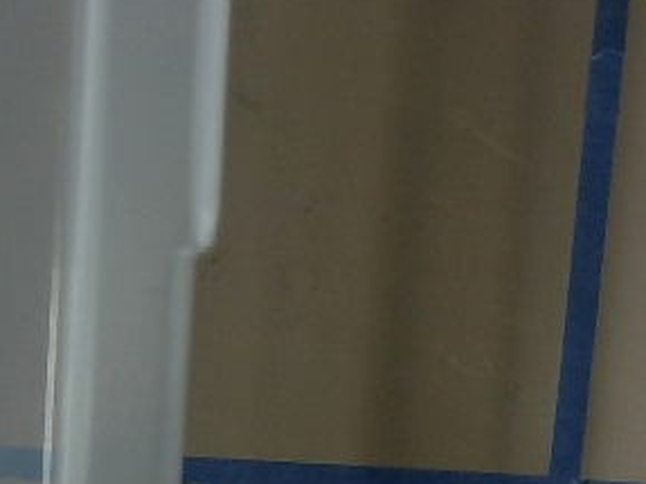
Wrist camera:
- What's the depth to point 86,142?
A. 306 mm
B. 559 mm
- A
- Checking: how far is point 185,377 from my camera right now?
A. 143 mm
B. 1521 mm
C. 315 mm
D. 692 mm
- C
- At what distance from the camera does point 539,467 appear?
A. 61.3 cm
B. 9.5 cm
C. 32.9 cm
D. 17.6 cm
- C
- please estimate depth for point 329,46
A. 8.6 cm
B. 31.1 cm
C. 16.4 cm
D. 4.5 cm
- B
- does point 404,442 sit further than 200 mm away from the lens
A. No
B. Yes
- B
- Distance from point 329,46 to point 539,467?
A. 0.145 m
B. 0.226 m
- A
